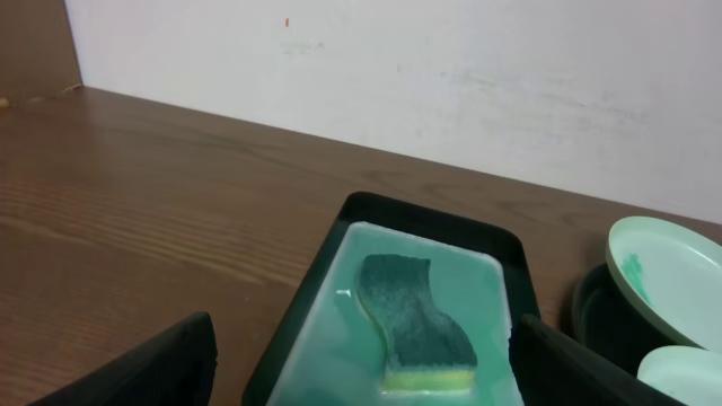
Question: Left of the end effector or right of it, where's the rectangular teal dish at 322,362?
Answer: left

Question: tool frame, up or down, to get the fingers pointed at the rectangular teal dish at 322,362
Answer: down

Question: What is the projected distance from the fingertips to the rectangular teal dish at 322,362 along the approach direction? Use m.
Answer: 0.110 m

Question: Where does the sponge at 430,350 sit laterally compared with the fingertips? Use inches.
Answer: right: 2.0 in

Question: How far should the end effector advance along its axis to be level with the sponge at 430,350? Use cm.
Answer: 12.5 cm

